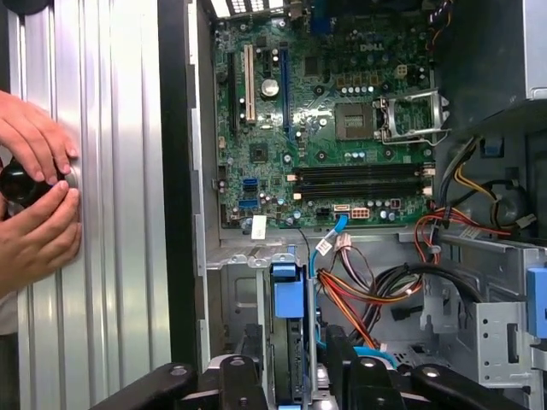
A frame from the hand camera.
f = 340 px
Can you tell me which is farther away, the surface at column 122, row 310 or the disk @ column 289, row 329? Tell me briefly.
Answer:
I'd go with the surface at column 122, row 310.
What's the camera's distance to the surface at column 126, row 354? Tell me briefly.
Answer:
I'd estimate 42.5 cm.
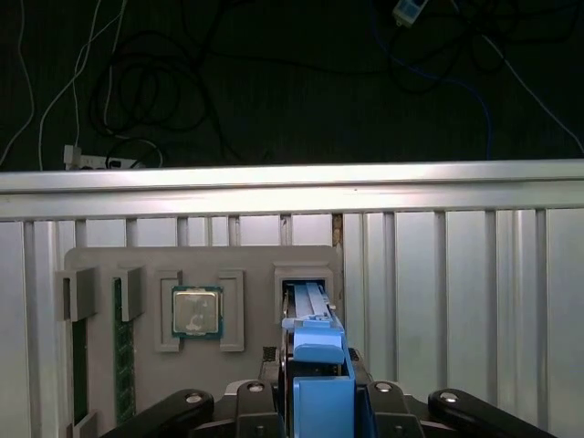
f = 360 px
Can you tell me which is farther away, the grey parts tray @ column 247, row 260 or the disk @ column 309, row 306? Tell me briefly.
Answer:
I'd go with the grey parts tray.
What's the camera's distance to the processor chip @ column 198, row 313? Tell me briefly.
Answer:
I'd estimate 26.0 cm.
